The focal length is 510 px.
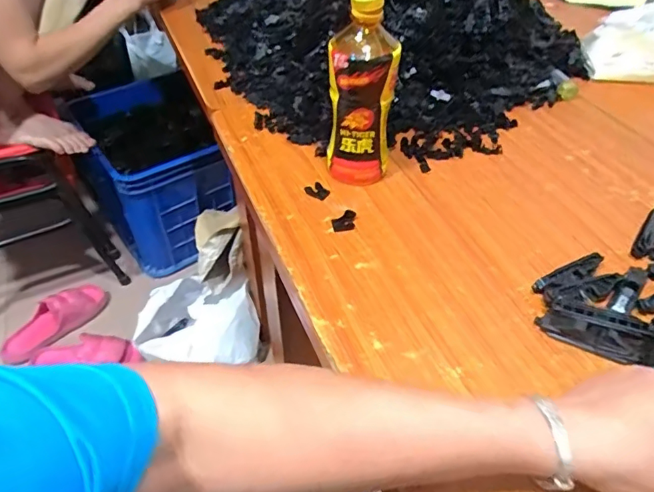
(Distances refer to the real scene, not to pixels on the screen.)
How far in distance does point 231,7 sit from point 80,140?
0.392 m

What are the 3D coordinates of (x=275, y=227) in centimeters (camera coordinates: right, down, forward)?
(-5.3, -1.9, 52.6)

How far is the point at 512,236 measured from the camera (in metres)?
0.525

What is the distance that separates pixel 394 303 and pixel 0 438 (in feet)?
1.067

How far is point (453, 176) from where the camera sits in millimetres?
603

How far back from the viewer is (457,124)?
2.189ft

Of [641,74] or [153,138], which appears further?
[153,138]

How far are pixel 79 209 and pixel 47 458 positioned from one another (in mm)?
1198

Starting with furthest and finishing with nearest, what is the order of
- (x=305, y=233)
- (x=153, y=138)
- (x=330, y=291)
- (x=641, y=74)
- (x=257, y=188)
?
(x=153, y=138) → (x=641, y=74) → (x=257, y=188) → (x=305, y=233) → (x=330, y=291)

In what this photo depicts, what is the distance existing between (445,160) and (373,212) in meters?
0.141

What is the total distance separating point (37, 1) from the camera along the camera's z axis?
85.6cm

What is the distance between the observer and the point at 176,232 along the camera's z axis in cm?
123.4

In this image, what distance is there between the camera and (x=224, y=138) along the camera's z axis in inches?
25.70

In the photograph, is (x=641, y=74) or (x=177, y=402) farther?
(x=641, y=74)

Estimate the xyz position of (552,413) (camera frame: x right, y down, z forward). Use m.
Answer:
(0.127, 0.094, 0.288)

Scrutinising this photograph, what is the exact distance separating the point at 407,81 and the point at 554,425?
49.6 cm

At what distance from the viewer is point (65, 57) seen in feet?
2.818

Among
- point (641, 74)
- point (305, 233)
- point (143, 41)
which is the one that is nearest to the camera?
point (305, 233)

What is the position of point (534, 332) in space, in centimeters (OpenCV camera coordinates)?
(17.8, 7.4, 43.9)

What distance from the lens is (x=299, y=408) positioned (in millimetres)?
281

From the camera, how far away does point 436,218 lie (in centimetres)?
54.6

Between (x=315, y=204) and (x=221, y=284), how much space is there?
0.560 metres

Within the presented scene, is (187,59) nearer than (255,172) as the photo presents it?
No
